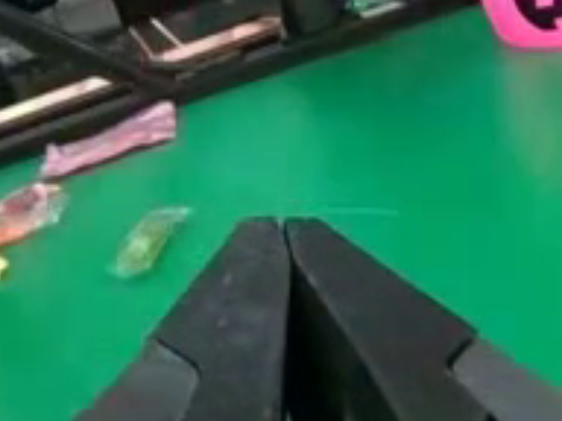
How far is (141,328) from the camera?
49.0 cm

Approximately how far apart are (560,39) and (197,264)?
0.28 metres

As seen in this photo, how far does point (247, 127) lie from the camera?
687mm

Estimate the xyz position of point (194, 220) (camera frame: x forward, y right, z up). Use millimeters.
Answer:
(578, -53, -5)

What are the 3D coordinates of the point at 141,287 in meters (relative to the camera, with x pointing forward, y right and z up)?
(0.527, -0.077, -0.042)

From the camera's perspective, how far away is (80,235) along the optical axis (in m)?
0.62

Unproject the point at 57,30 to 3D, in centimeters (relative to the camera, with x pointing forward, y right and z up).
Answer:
(75.1, -18.2, 14.6)

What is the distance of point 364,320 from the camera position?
0.265 ft

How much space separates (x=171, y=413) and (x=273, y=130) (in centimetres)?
60.3

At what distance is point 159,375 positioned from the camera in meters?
0.07

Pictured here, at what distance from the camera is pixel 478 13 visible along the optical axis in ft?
2.40

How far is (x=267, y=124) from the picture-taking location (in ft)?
2.23

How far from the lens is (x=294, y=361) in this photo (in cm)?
9.0

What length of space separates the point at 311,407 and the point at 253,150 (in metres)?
0.56

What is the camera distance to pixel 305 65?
762mm
